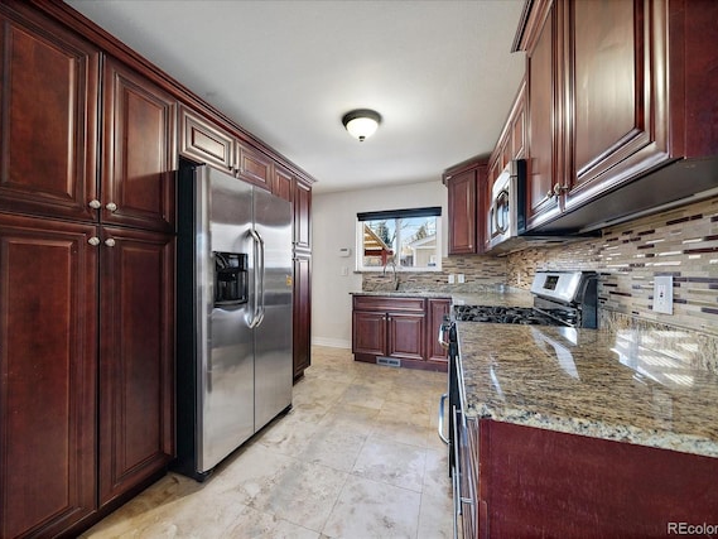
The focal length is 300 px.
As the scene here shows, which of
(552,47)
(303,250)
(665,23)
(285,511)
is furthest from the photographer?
(303,250)

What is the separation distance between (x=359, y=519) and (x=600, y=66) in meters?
1.89

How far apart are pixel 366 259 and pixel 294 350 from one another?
1878 mm

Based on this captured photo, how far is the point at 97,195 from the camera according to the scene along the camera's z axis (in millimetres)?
1308

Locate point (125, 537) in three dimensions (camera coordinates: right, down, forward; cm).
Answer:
(-101, 116, 127)

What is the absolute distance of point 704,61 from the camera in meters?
0.55

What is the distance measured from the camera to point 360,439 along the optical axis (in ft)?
6.71

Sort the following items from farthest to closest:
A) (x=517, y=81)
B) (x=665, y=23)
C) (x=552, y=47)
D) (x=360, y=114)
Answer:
(x=360, y=114)
(x=517, y=81)
(x=552, y=47)
(x=665, y=23)

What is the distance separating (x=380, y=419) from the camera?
2.34m

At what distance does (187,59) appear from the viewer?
1.57 meters

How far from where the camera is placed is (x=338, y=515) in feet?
4.68

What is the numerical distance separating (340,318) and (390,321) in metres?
1.05

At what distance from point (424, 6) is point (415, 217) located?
2927mm

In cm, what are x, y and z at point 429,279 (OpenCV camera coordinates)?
(91, 13, 404)

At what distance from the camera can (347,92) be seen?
6.28ft

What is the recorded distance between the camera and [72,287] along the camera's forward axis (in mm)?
1216

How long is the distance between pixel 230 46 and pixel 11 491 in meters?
2.06

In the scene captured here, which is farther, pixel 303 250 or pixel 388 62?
pixel 303 250

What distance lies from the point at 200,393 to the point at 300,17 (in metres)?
1.91

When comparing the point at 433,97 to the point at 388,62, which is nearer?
the point at 388,62

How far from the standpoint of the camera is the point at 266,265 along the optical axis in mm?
2112

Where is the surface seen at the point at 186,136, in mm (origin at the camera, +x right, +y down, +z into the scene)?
(-1049, -799, 1784)
